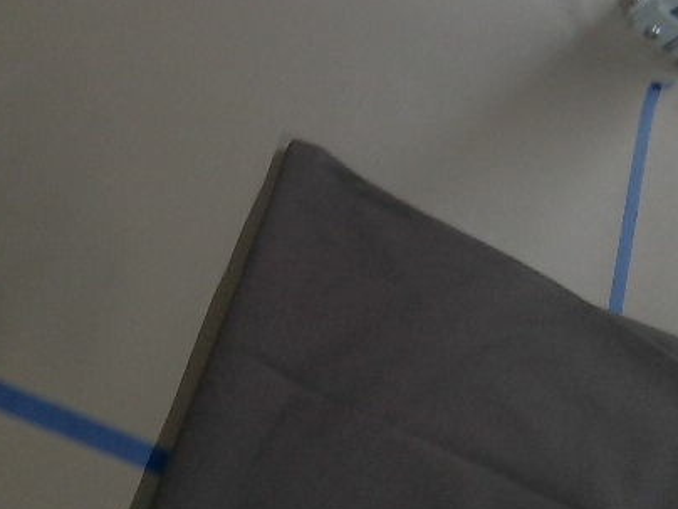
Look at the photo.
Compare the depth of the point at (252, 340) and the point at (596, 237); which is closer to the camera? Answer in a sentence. The nearer to the camera, of the point at (252, 340) and the point at (596, 237), is the point at (252, 340).
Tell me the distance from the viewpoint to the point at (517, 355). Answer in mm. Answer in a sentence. From the lens, the point at (517, 355) is about 387 millimetres away.
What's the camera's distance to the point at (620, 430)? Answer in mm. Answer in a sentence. The depth of the point at (620, 430) is 404 millimetres.
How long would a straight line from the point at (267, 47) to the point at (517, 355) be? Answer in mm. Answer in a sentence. distance from the point at (267, 47) to the point at (517, 355) is roughly 192 millimetres
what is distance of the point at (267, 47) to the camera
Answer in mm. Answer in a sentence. The point at (267, 47) is at a depth of 372 millimetres.
